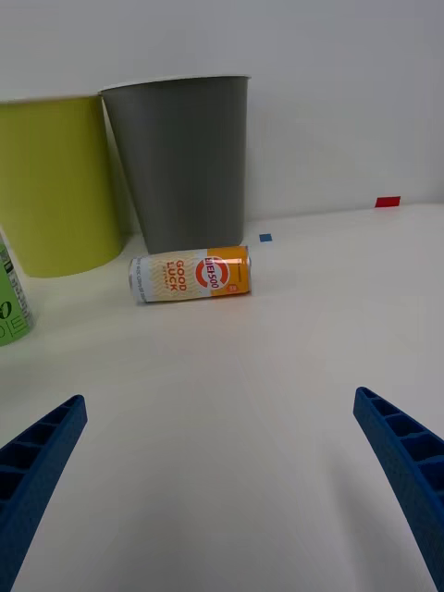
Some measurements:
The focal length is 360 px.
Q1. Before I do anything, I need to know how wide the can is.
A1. 2.1 in

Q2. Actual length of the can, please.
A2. 5.1 in

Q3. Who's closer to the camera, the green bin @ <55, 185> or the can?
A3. the can

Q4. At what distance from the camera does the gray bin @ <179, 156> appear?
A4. 18.0 in

